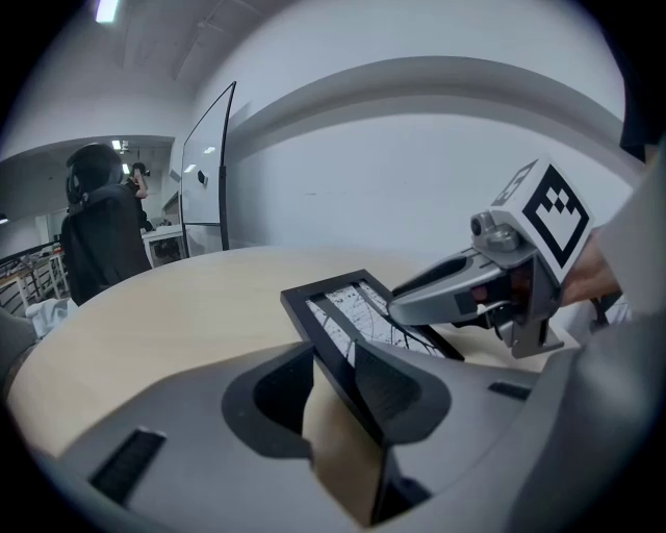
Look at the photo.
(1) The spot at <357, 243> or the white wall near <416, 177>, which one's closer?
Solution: the white wall near <416, 177>
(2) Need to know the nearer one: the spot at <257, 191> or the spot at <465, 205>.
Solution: the spot at <465, 205>
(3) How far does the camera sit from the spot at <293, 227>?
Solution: approximately 90.9 cm
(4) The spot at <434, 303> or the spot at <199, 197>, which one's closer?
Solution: the spot at <434, 303>
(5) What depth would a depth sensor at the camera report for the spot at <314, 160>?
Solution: approximately 72.3 cm
